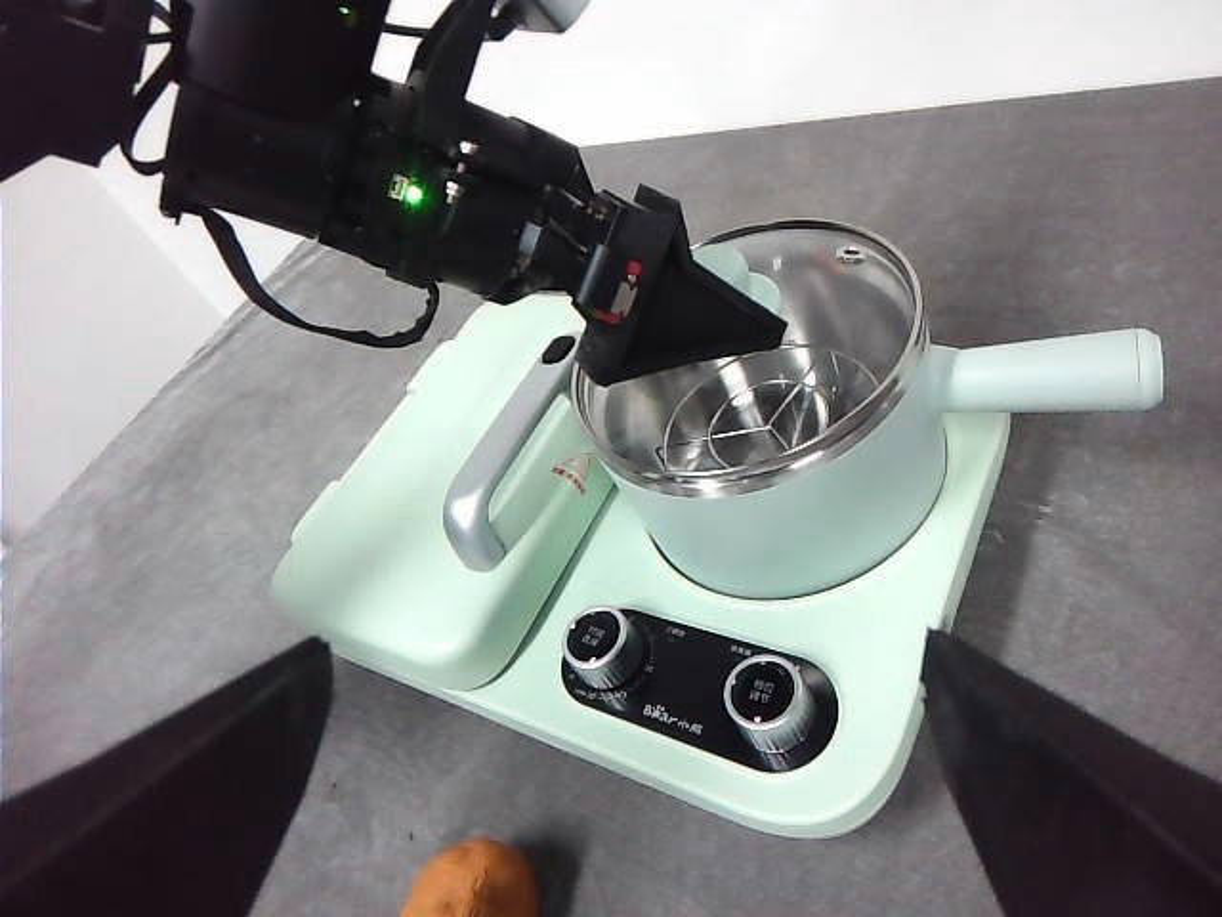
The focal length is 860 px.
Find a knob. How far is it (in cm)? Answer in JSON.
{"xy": [604, 644], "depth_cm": 38.7}
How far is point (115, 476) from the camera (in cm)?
82.0
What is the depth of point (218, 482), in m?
0.74
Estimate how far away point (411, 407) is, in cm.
54.7
